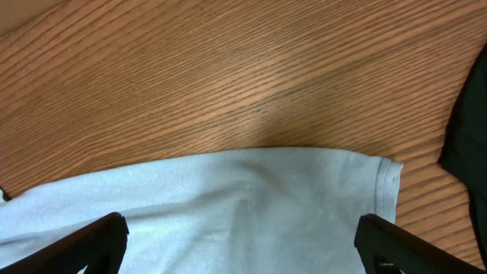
Input: what is distance of the fabric seen at (247, 210) to the camera
a) 22.6 centimeters b) 41.0 centimeters c) 74.3 centimeters d) 134.8 centimeters
Output: a
Input: left/right distance from the fingertips to the fabric seen at (247, 210)
Report lengths in centimetres.
Output: Right by 0.5 centimeters
